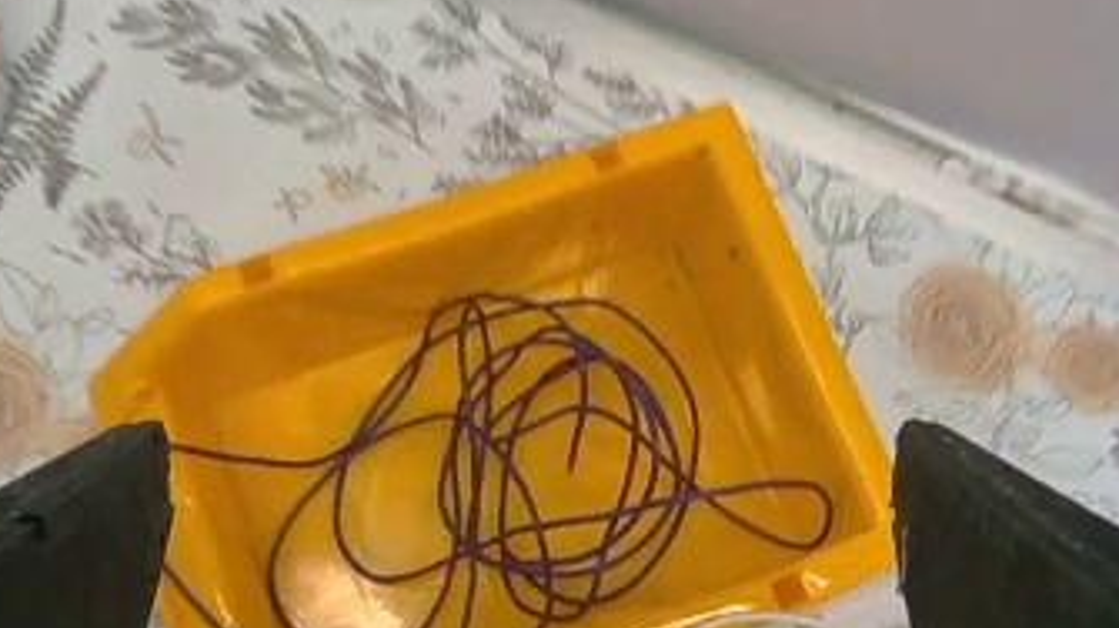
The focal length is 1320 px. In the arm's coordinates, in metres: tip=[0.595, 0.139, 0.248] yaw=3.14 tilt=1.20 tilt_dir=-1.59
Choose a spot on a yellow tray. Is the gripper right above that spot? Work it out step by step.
Yellow tray: at (275, 349)
Spot straight below the gripper: (500, 614)
Error right in the image ≈ -0.061 m
Error up in the image ≈ 0.066 m
Image right, in the arm's axes = (cos(yaw), sin(yaw)) = (cos(3.14), sin(3.14)) = (-1.000, 0.002)
Image up, in the arm's axes = (-sin(yaw), cos(yaw)) = (-0.002, -1.000)
Move = error right · image right + error up · image up = -0.061 · (-1.000, 0.002) + 0.066 · (-0.002, -1.000) = (0.061, -0.066) m
New position = tip + move = (0.595, 0.139) + (0.061, -0.066) = (0.656, 0.073) m
Distance to move = √(0.061² + (-0.066)²) = 0.090 m
Lined up (within 0.02 m)? 0.090 ≥ 0.02, so no
